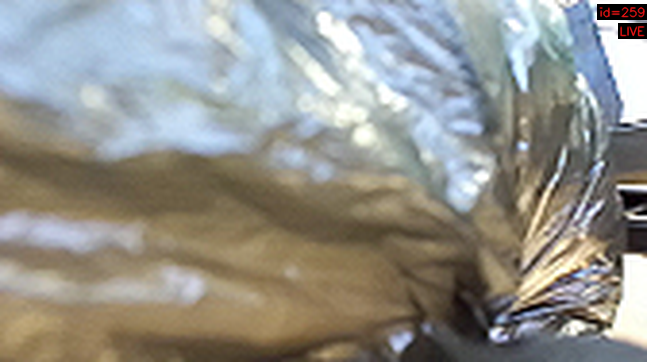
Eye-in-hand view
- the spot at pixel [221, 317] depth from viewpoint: 7 cm
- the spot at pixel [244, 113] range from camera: 7 cm
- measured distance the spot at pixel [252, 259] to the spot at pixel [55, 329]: 4 cm
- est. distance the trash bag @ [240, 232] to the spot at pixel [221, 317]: 2 cm
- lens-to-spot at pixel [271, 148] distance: 7 cm
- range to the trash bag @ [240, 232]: 7 cm
